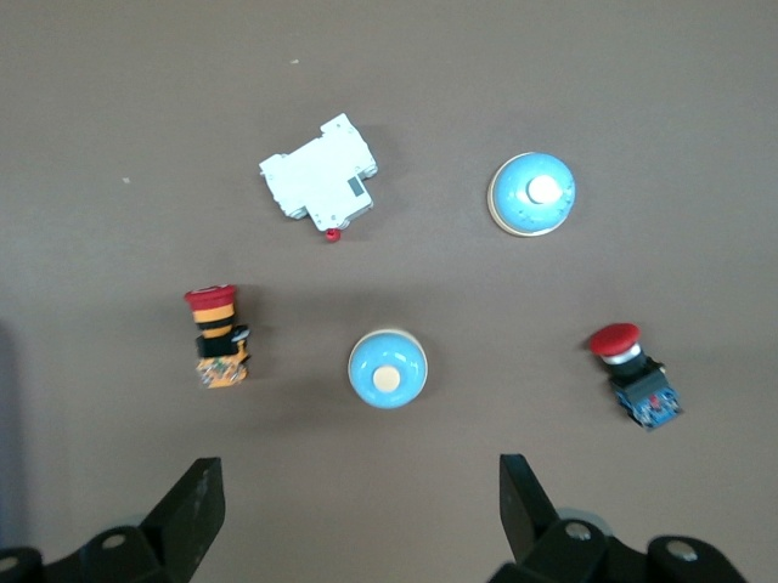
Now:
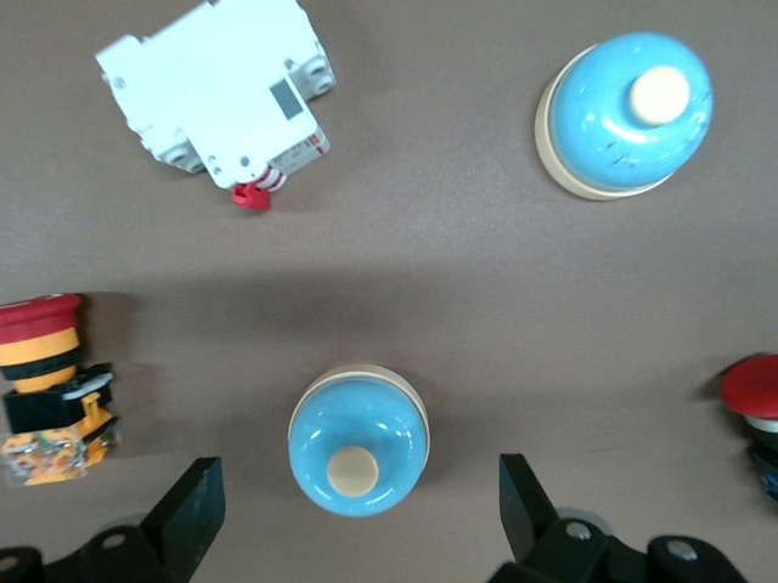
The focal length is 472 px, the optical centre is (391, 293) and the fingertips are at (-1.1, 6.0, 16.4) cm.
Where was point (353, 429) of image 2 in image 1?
[386, 359]
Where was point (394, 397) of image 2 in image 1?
[408, 344]
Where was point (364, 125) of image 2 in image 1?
[393, 193]
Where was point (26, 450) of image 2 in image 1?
[209, 368]
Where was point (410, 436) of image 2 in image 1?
[417, 364]
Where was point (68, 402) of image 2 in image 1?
[234, 343]
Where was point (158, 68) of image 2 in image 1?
[292, 170]
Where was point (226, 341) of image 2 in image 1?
[313, 314]
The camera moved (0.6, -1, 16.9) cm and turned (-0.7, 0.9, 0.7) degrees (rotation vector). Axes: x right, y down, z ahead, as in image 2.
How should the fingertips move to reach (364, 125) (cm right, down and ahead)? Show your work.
Same point in image 1: (393, 193)
Lens distortion: small
Without the rotation = (393, 193) rotated by (0.7, -0.9, -0.7) degrees = (384, 187)
Disparity in y = 187 - 125 = 62 px
Pixels from centre = 187 - 293 = -106 px
Depth = (focal length × move down - pixels from centre × move ahead) / disparity = (472 × (-1) - (-106) × 16.9) / 62 = (-472 - (-1791.4)) / 62 = 1319.4 / 62 = 21.3 cm
Right of the camera = (x - centre x) × depth / focal length = (364 - 391) × 21.3 / 472 = -1.2 cm
Down from the camera = (y - centre y) × depth / focal length = (125 - 293) × 21.3 / 472 = -7.6 cm
Offset = (right, down, depth) - fingertips = (-1.2, -7.6, 21.3) - (-1.1, 6.0, 16.4) = (-0.1, -13.6, 4.9) cm
Would closing now pinch that exact spot? no
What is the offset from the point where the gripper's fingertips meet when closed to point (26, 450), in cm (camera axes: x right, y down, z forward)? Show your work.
Same point in image 1: (209, 368)
Lens distortion: small
Without the rotation = (209, 368) rotated by (0.7, -0.9, -0.7) degrees = (202, 365)
Disparity in x = 202 - 26 = 176 px
Pixels from centre = 202 - 391 = -189 px
Depth = (focal length × move right - pixels from centre × move ahead) / disparity = (472 × 0.6 - (-189) × 16.9) / 176 = (283.2 - (-3194.1)) / 176 = 3477.3 / 176 = 19.8 cm
Right of the camera ≈ -15.5 cm
Down from the camera ≈ 6.6 cm
Offset = (right, down, depth) - fingertips = (-15.5, 6.6, 19.8) - (-1.1, 6.0, 16.4) = (-14.4, 0.6, 3.4) cm
Would closing now pinch that exact spot? no
